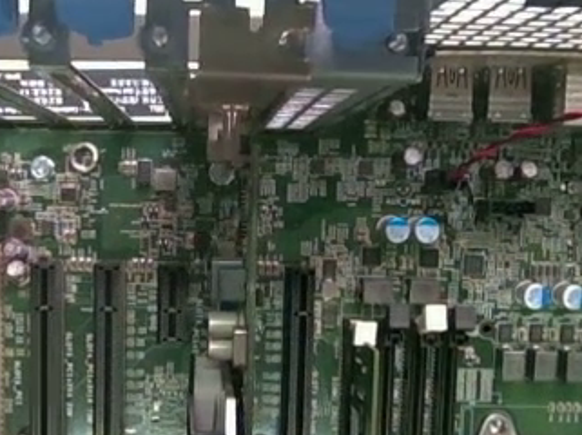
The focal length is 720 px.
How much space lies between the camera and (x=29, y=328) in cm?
22.3

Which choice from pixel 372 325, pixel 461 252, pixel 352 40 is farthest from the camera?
pixel 461 252

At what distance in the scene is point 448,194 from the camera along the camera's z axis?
0.239m

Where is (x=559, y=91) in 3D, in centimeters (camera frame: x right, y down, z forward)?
(7.6, -3.6, 21.7)

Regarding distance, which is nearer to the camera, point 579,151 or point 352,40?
point 352,40

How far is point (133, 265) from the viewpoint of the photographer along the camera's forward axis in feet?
0.749

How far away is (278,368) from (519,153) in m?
0.104

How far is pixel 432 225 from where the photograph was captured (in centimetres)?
23.2

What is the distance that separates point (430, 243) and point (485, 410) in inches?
2.30

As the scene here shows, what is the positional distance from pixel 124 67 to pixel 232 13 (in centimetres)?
2.3

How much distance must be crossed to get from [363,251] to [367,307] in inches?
0.72

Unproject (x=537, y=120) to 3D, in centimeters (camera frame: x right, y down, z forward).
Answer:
(7.3, -2.9, 22.4)

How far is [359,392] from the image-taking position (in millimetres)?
236

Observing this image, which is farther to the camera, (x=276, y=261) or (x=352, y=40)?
(x=276, y=261)

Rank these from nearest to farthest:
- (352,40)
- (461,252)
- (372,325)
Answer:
(352,40)
(372,325)
(461,252)

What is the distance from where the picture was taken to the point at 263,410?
233 millimetres

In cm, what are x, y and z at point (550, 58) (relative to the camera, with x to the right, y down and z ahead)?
(7.0, -4.3, 20.7)

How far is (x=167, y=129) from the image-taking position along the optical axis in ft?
0.750

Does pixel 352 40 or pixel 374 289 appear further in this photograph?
pixel 374 289

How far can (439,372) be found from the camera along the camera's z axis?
23.8 centimetres

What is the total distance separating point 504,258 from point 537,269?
0.45 inches

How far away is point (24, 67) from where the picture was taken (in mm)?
128

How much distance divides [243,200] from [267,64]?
0.114 metres
